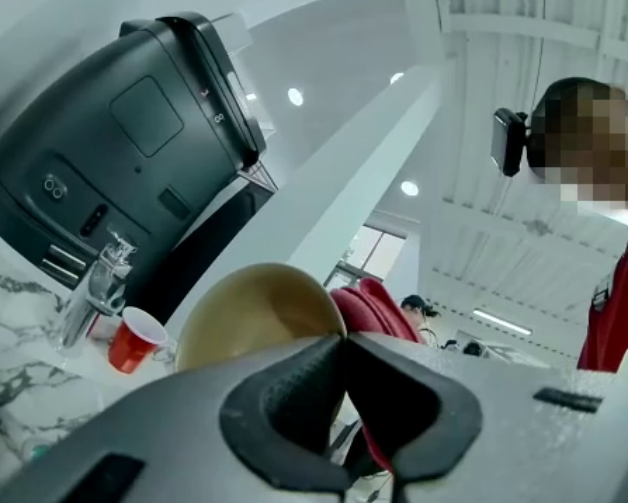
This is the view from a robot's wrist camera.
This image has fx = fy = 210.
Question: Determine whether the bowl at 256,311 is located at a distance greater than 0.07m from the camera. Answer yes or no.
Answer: Yes

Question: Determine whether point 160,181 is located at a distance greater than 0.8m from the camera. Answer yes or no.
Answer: No

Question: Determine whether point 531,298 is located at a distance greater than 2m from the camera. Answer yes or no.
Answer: Yes

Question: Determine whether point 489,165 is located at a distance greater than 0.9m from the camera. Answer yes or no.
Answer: Yes

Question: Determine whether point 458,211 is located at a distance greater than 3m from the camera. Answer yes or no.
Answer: No

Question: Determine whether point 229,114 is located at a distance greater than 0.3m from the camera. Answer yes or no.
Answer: Yes

